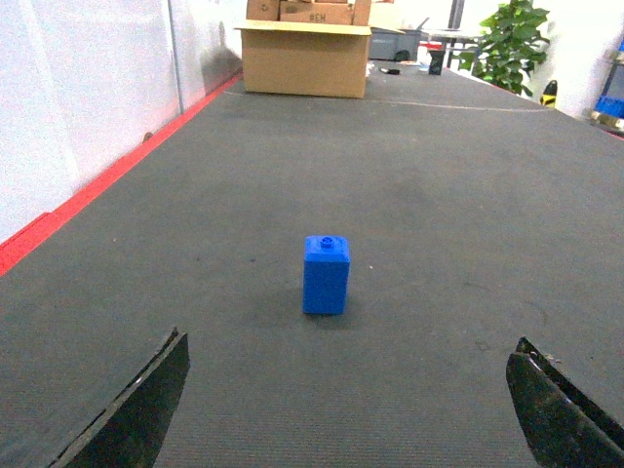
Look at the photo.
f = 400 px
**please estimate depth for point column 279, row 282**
46.2 centimeters, roughly.

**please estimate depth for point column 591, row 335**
40.5 centimeters, roughly.

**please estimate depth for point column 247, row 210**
62.5 centimeters, roughly.

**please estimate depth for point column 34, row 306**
41.1 centimeters, roughly.

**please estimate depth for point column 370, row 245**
54.5 centimeters, roughly.

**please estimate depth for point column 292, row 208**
63.9 centimeters, roughly.

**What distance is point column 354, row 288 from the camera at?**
I'd say 45.9 centimeters.

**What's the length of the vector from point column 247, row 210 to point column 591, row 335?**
approx 47.9 centimeters

